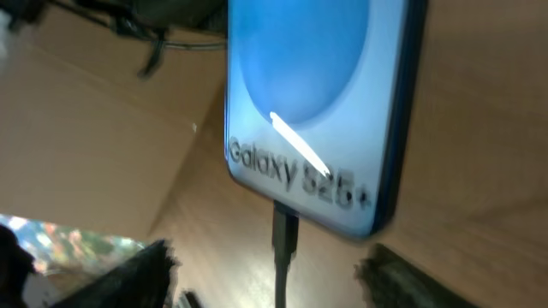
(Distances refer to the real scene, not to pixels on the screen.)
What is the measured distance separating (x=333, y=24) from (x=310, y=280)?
0.39 meters

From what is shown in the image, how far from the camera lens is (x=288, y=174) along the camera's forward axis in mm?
91

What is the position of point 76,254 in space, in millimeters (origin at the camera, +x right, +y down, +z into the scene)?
(-1696, 884, 2391)

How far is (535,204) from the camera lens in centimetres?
25.3

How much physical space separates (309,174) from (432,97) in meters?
0.35

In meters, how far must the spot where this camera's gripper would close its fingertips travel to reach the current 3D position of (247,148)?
0.04

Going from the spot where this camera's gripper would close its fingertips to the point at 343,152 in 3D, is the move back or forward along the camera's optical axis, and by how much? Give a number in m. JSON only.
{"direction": "back", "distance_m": 0.021}

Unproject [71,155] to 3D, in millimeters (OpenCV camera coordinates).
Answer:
(-529, 6, 728)

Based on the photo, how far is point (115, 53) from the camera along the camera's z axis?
0.71 m

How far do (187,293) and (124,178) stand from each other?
397mm

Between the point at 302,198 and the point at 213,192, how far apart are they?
0.62 m

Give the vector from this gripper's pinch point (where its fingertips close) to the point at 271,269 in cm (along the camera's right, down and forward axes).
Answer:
(0.0, 15.4, 35.7)

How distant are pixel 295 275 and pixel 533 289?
0.875ft

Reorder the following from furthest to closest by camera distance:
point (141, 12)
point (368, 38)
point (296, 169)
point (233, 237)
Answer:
point (233, 237) → point (141, 12) → point (296, 169) → point (368, 38)

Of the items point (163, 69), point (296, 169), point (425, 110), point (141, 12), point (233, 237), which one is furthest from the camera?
point (163, 69)

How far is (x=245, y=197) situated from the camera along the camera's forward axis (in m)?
0.58

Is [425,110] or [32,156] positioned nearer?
[425,110]

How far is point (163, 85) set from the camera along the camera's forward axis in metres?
0.79

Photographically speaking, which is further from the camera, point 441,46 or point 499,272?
point 441,46

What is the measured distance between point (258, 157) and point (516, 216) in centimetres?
28.9

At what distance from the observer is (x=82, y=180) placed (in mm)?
761

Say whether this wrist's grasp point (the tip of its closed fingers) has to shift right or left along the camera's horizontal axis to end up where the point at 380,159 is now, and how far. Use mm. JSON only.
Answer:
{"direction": "right", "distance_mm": 27}

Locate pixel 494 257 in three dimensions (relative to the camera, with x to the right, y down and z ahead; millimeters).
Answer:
(210, 98, 259)

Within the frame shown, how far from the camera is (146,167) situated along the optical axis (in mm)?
831

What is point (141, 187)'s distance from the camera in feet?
2.76

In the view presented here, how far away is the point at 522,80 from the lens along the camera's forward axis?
0.976 feet
